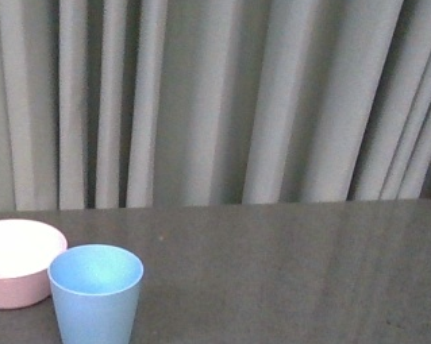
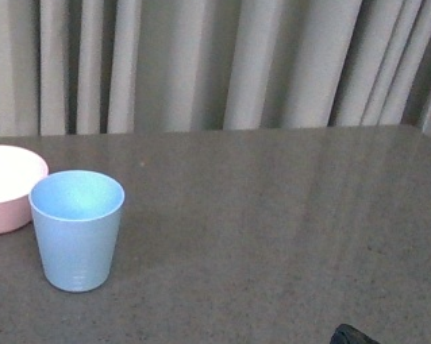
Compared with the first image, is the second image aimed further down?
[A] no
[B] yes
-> B
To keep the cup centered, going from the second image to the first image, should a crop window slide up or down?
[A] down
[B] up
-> A
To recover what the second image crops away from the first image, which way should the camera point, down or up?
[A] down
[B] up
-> B
